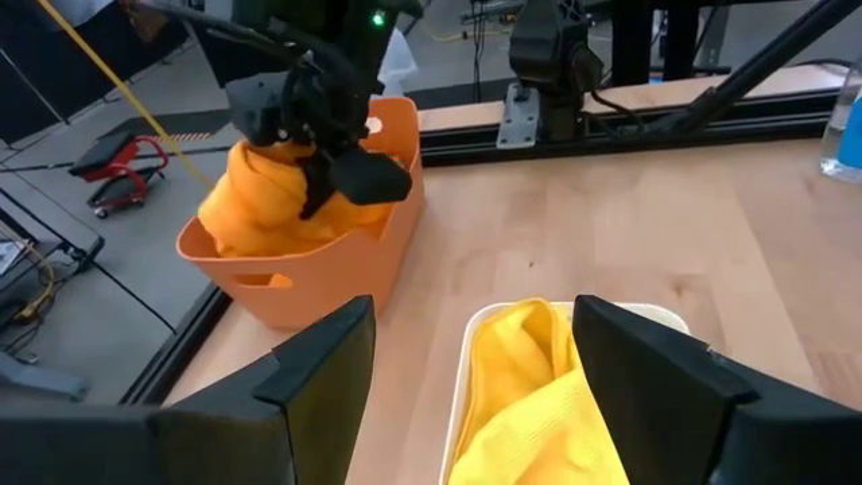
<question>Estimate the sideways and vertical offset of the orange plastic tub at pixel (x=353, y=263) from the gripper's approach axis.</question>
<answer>left by 79 mm, down by 82 mm</answer>
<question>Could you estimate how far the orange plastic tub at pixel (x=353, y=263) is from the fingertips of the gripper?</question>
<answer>roughly 269 mm</answer>
